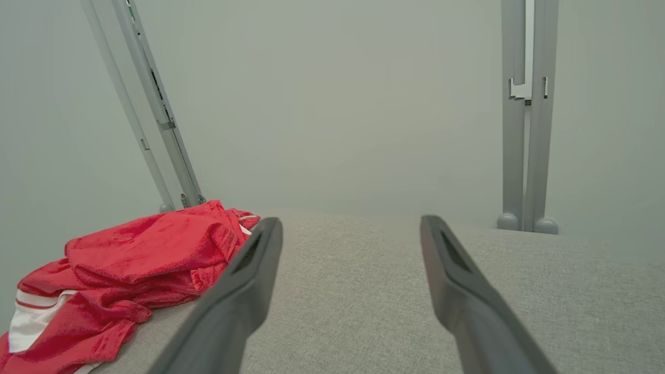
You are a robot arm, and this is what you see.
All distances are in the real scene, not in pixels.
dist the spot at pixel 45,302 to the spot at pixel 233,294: 42.4 cm
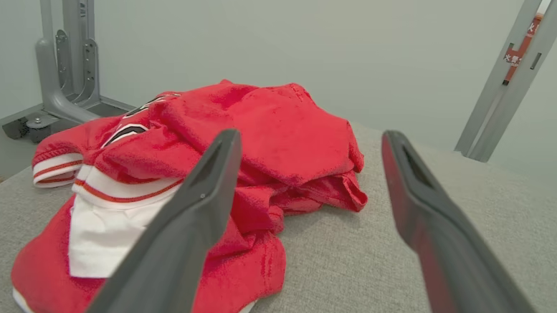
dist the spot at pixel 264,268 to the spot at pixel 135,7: 83.4 cm
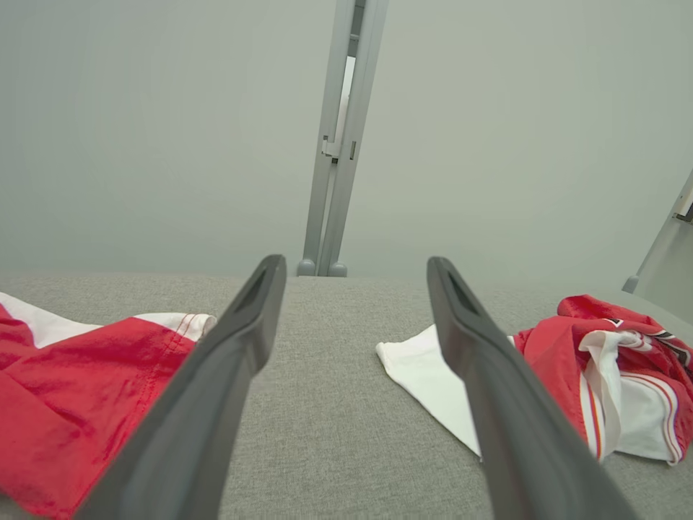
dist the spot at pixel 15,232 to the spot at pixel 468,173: 87.6 cm
